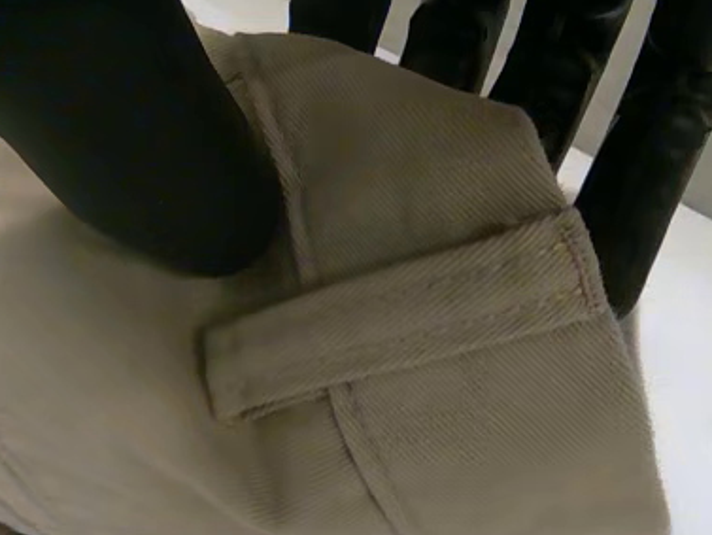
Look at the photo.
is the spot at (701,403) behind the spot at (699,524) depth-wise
Yes.
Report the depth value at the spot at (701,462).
15.0 inches.
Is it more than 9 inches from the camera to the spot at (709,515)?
Yes.
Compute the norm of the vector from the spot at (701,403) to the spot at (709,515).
3.2 inches.
